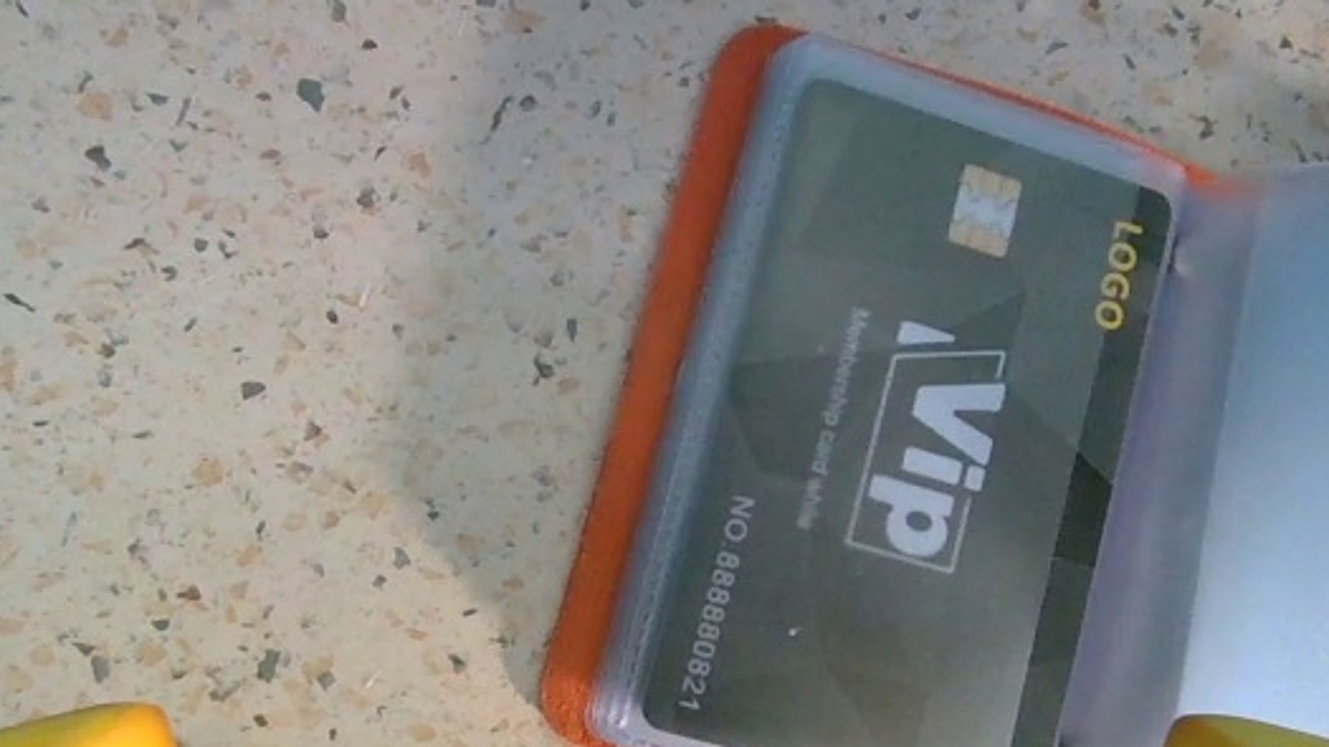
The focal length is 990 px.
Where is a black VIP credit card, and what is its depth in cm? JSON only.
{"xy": [872, 583], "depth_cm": 12.5}
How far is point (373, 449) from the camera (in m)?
0.128
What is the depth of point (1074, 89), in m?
0.147
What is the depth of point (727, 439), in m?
0.126
